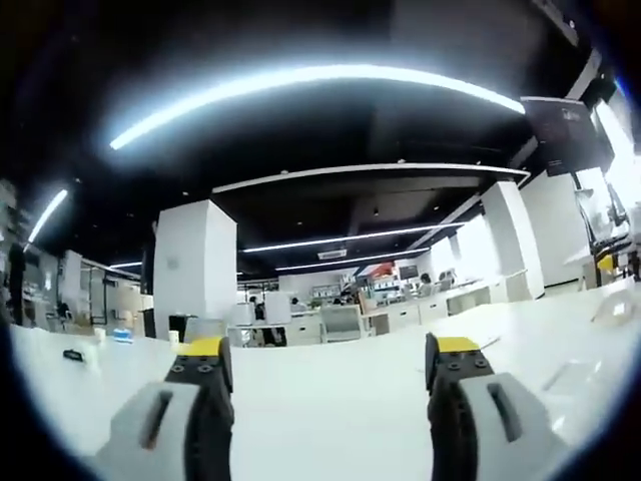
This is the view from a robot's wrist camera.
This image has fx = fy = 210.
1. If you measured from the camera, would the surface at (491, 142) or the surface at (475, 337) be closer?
the surface at (475, 337)
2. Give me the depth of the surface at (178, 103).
1.28m
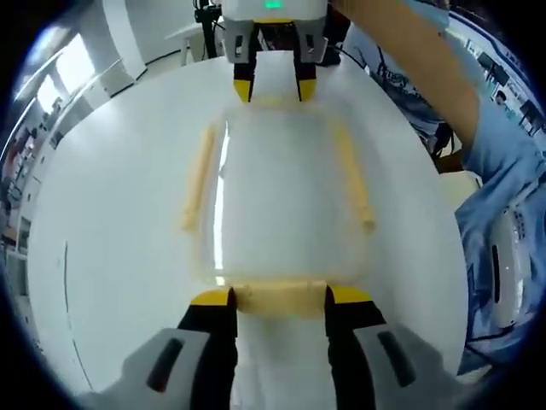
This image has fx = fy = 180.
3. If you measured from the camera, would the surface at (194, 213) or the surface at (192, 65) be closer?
the surface at (194, 213)
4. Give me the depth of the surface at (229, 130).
0.19m
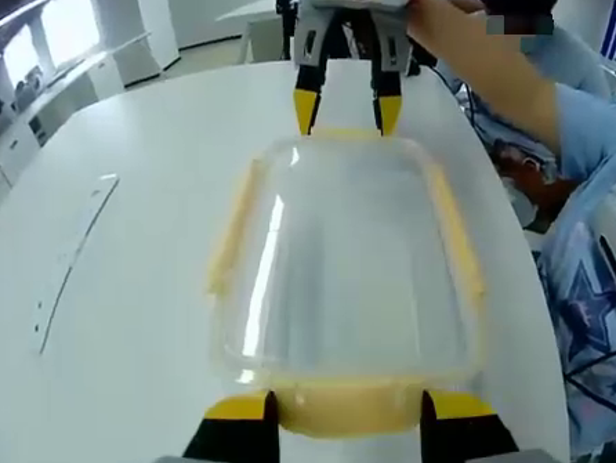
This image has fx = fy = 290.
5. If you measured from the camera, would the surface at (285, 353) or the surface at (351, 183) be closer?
the surface at (285, 353)
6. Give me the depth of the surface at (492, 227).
0.28m
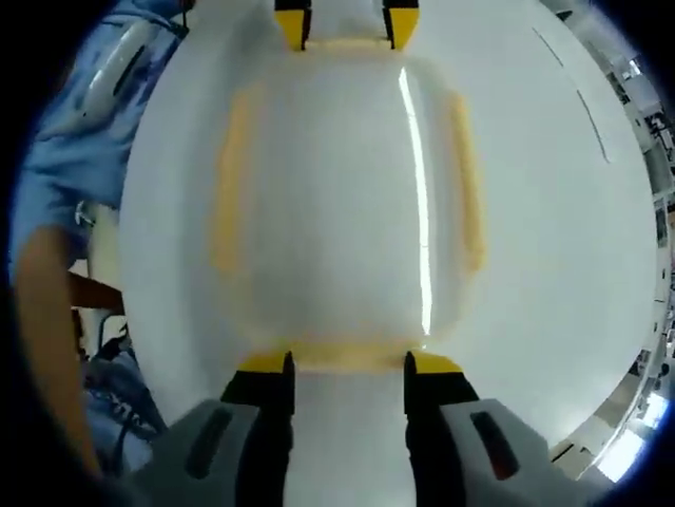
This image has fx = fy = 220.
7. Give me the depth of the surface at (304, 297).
0.12m
